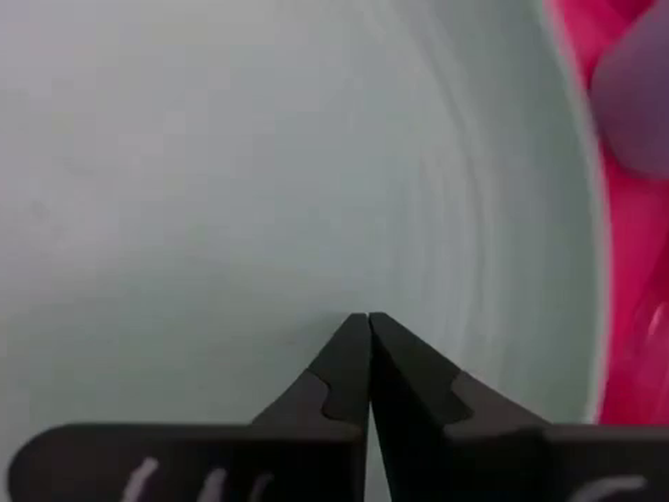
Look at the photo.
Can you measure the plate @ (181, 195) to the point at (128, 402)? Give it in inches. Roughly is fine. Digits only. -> 2
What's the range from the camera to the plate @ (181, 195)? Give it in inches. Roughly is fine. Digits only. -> 4
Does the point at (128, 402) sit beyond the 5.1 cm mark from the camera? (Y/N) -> Y
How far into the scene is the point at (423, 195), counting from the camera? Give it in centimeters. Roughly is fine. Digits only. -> 13
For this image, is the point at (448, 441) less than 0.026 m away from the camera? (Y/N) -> N
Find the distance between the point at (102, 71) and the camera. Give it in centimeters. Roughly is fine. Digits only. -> 11
